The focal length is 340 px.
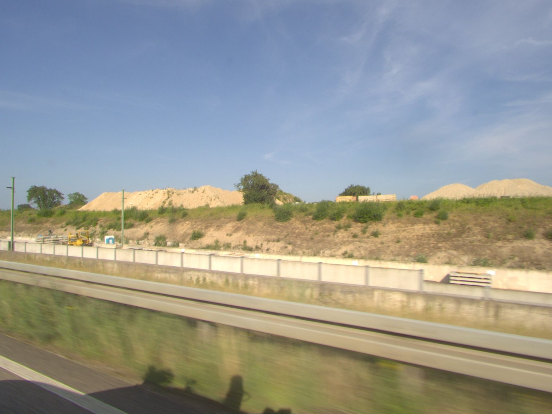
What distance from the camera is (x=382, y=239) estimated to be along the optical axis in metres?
40.6

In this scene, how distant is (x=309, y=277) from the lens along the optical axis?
18499 millimetres

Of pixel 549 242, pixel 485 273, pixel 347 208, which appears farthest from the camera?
pixel 347 208

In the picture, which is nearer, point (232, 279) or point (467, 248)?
point (232, 279)

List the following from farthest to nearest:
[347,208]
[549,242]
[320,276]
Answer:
[347,208]
[549,242]
[320,276]

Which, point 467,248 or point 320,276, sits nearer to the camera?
point 320,276

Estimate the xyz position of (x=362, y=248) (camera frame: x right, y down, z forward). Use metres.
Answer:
(9.89, 4.62, 39.53)

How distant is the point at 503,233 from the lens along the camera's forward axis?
36.5m

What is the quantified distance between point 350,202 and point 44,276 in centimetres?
4962

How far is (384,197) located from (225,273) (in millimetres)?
38287

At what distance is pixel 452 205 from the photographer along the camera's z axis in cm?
4450

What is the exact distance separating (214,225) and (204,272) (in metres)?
35.8

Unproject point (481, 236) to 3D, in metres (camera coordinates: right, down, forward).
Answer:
(21.74, 3.05, 36.91)

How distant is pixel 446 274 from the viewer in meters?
26.8

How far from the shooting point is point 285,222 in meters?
50.6

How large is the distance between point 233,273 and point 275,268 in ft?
9.85

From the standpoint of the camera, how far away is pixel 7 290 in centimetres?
474

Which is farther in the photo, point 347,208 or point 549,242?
point 347,208

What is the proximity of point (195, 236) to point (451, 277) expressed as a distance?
39.0 meters

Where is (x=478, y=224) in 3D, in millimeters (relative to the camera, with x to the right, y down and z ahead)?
(22728, 1853, 39197)

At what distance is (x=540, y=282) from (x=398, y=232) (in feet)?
58.1

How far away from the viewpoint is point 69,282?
15.1 ft

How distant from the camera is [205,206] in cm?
6662
